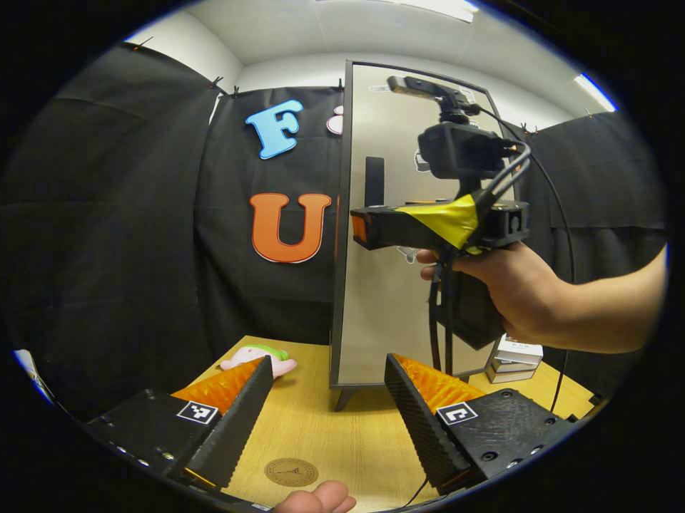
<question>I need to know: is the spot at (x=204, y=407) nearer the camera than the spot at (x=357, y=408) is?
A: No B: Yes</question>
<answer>B</answer>
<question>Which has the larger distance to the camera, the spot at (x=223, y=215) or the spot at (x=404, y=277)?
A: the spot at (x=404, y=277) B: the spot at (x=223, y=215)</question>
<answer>B</answer>
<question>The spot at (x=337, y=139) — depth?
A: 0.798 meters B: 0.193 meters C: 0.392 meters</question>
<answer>A</answer>
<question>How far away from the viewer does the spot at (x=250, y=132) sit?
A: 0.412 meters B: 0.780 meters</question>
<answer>B</answer>
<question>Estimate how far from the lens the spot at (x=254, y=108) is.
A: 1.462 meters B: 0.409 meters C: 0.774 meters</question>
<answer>C</answer>
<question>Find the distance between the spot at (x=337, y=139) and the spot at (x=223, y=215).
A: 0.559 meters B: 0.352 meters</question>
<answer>A</answer>
